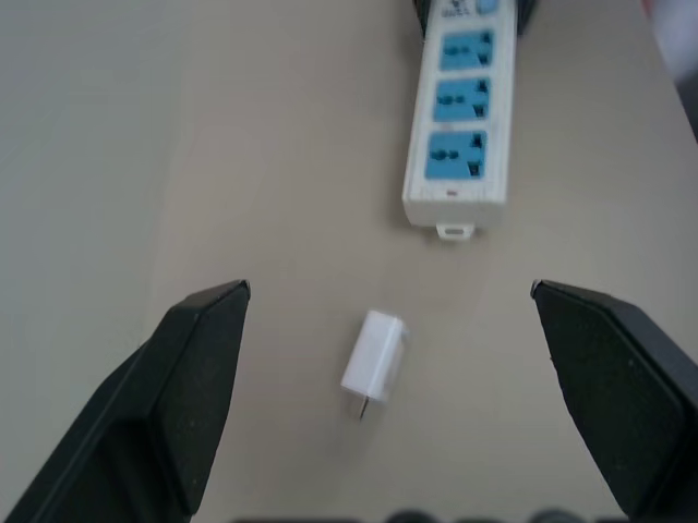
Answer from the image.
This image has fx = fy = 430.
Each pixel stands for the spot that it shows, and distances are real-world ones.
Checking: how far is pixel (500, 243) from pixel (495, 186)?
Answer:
5.2 cm
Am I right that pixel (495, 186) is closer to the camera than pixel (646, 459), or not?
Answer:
no
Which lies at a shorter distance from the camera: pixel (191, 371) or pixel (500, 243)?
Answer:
pixel (191, 371)
